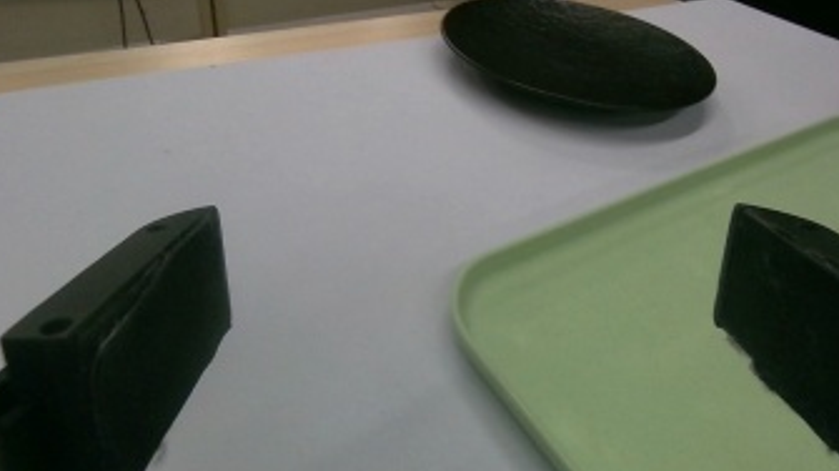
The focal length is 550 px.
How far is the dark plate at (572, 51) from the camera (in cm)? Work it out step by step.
True size ≈ 20.7 cm
Edges: (442, 23), (715, 84)
Apparent size = √((715 − 442)² + (84 − 23)²) = 280 px
Depth = focal length × true size / apparent size = 550 × 20.7 / 280 = 40.7 cm
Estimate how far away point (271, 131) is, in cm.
31.6
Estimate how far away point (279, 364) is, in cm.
19.5
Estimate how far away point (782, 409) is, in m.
0.202
